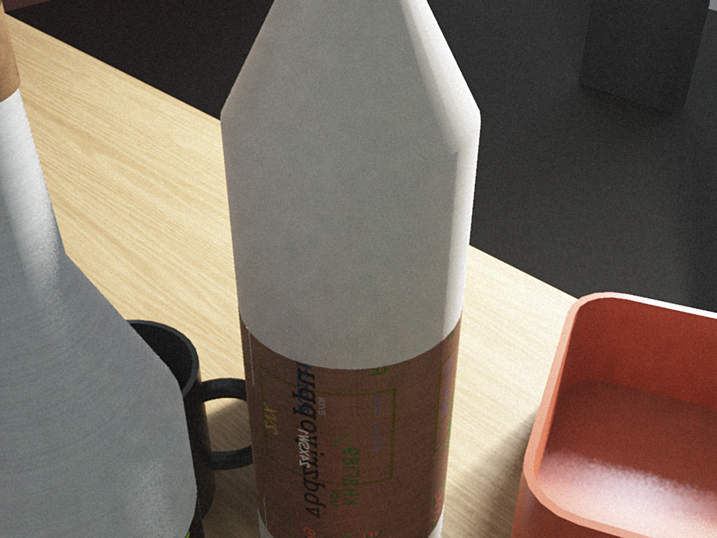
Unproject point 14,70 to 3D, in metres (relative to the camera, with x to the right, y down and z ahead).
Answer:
(-0.071, -0.041, 0.177)

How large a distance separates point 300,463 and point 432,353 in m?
0.07

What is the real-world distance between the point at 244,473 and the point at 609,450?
20.1 centimetres

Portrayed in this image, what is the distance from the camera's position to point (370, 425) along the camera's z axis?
316 millimetres

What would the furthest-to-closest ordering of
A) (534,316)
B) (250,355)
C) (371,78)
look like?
(534,316), (250,355), (371,78)

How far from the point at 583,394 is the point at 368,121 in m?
0.31

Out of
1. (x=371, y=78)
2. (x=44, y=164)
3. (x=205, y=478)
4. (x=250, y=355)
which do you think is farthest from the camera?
(x=44, y=164)

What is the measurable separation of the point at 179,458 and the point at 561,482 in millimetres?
275

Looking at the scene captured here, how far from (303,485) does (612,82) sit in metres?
2.51

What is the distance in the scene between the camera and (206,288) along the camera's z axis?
0.60m

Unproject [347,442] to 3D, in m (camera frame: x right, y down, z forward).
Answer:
(-0.004, 0.065, 0.321)

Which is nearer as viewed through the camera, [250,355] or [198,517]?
[198,517]

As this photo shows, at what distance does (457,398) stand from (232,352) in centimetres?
14.5

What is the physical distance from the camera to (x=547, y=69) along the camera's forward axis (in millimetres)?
2815

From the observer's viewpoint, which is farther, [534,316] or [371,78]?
[534,316]

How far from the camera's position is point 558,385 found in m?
0.46

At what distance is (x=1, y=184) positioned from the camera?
0.18 metres

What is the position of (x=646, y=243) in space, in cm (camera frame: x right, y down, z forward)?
(66.6, -5.8, 197.2)

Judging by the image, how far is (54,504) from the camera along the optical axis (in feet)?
0.67

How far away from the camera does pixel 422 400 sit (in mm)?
321

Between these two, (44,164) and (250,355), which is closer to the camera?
(250,355)

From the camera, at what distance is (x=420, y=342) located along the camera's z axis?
0.30 meters

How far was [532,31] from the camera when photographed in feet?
10.21
